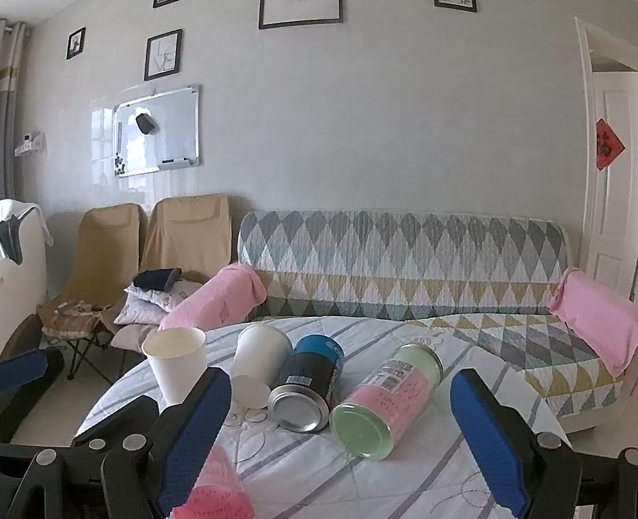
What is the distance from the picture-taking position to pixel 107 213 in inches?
68.19

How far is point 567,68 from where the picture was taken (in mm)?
1284

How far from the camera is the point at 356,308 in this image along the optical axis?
4.763 feet

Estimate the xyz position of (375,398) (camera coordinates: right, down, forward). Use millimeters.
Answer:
(49, 122, 279)

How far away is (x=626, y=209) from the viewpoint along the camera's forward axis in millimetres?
1763

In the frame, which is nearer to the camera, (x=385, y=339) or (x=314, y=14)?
(x=385, y=339)

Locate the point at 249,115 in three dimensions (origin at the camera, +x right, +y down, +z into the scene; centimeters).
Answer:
(-35.1, -72.0, 156.6)

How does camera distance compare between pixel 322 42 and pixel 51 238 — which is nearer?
pixel 322 42

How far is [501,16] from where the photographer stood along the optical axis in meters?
1.277

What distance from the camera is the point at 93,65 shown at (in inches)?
61.46

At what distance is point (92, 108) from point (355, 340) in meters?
2.165

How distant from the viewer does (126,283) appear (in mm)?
1676

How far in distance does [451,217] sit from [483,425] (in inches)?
60.96

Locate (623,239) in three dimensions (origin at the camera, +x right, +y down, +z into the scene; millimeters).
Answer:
(2317, -215, 1811)

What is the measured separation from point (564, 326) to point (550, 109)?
112.6 cm

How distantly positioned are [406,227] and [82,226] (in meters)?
1.862

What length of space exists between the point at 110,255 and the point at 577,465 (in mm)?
2079

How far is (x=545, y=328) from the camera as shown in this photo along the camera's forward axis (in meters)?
1.188

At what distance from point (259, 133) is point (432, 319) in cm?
119.4

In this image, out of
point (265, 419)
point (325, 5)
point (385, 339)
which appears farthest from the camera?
point (325, 5)

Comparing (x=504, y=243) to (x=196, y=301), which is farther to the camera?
(x=504, y=243)

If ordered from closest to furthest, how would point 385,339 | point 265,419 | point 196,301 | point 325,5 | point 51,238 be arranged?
point 265,419
point 385,339
point 196,301
point 325,5
point 51,238

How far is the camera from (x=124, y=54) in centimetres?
153.4
